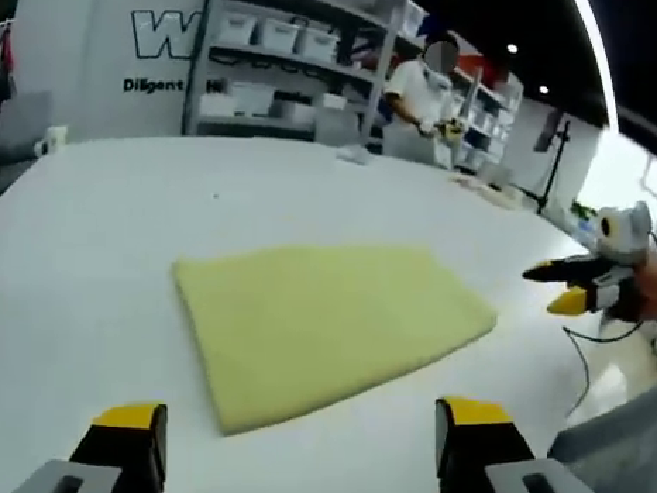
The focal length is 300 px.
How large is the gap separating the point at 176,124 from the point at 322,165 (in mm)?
2061

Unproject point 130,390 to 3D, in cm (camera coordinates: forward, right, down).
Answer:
(16.9, -14.7, 10.7)

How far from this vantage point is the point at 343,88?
2.91m

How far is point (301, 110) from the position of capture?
2331 mm

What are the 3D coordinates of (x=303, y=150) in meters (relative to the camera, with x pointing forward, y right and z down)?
(1.067, -0.087, -0.358)

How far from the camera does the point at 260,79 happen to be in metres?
2.46

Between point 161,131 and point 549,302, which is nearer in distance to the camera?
point 549,302

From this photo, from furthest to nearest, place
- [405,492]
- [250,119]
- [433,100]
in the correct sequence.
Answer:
[250,119] > [433,100] > [405,492]

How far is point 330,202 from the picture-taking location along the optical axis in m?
0.62

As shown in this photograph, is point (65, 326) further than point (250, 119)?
No

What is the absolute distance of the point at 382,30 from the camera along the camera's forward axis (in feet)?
7.25

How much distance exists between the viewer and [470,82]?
3163 millimetres

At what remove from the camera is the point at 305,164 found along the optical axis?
0.88m

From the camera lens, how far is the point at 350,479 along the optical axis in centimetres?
16.0

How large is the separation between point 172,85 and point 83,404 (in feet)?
8.87

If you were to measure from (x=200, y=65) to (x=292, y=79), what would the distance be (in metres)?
1.19

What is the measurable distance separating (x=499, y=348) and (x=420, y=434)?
192 mm
